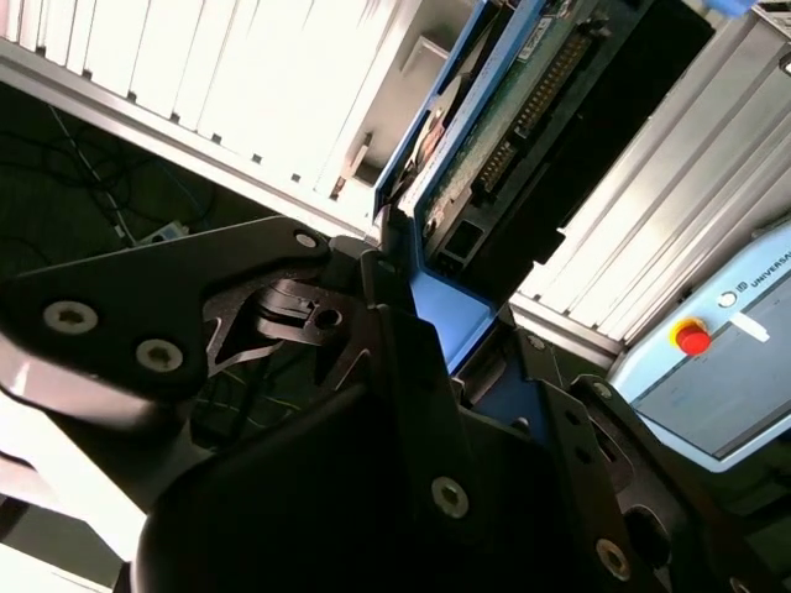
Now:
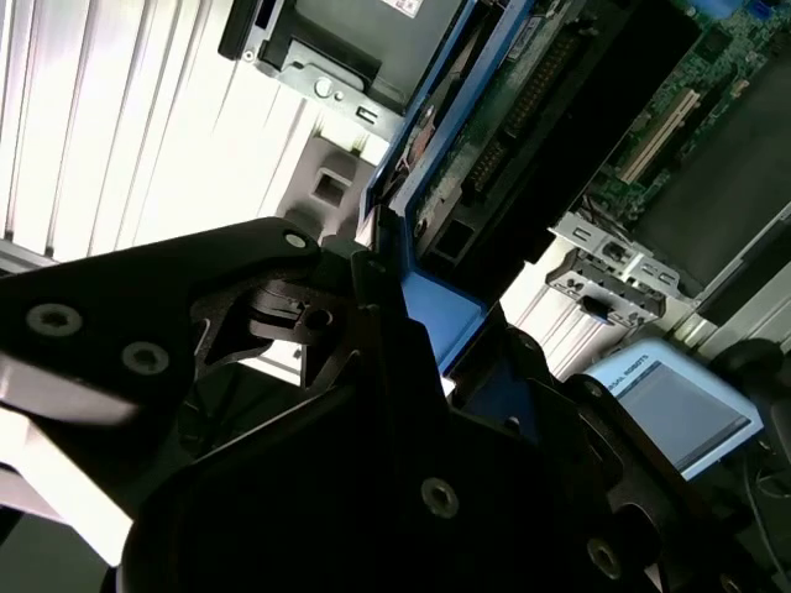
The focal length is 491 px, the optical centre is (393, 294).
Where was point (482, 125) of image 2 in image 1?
moved
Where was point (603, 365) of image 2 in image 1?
[772, 234]
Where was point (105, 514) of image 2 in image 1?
on the gripper
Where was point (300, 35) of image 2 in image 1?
out of view
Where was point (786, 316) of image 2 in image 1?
out of view
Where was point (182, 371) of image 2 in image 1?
on the gripper
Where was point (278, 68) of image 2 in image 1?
out of view
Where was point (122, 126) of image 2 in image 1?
out of view
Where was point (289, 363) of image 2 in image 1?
hidden
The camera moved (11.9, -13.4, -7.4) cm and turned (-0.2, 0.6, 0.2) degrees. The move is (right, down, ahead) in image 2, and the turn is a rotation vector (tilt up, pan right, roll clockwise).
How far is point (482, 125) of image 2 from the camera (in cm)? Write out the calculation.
Match in image 1: it moved, so can't triangulate
Estimated depth ≈ 13.4 cm
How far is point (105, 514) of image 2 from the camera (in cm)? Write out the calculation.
Match in image 1: it moves with the camera, so can't triangulate
Estimated depth ≈ 6.2 cm
